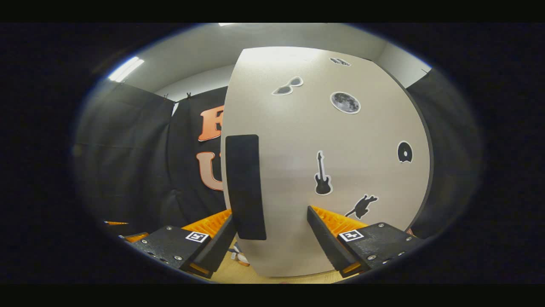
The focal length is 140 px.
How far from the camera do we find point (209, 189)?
28.79 inches

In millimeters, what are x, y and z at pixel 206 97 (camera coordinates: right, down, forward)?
(-444, -453, 744)

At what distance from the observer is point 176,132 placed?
69.2cm

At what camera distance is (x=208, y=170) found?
733 mm

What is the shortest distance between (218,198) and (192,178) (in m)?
0.211

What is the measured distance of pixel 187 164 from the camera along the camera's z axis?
69.7cm

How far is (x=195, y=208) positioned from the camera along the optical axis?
2.272ft

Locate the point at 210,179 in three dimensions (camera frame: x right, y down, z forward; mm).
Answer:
(-369, 153, 734)

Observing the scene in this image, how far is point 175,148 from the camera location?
688 mm

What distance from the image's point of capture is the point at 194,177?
70.6cm

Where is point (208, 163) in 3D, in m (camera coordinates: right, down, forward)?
(-0.380, 0.044, 0.735)

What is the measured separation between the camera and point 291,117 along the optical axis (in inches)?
6.45

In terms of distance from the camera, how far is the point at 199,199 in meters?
0.708
